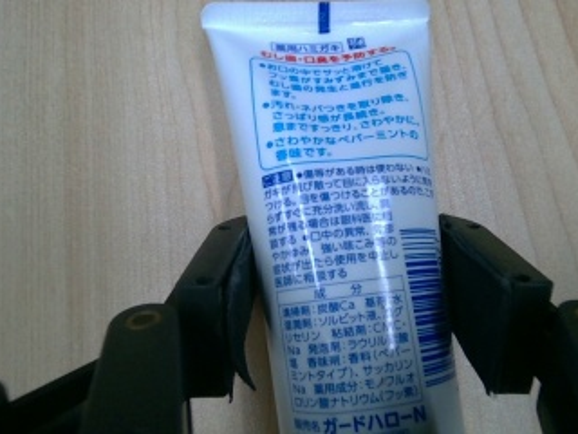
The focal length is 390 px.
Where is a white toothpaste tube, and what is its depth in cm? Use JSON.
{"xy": [324, 62], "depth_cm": 8.3}
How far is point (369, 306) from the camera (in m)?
0.075
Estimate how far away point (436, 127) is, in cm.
11.6
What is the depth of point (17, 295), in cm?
10.8
